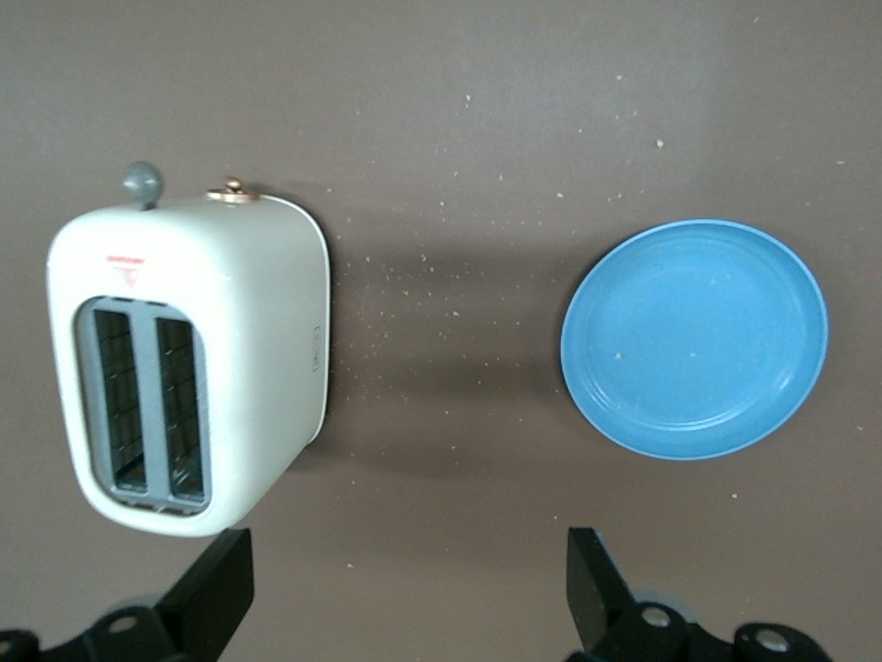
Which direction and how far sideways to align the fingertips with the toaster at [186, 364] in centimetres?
16.3 centimetres to the left
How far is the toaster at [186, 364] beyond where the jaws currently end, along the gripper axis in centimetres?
19.3 centimetres
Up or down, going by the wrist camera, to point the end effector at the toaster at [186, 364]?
Up
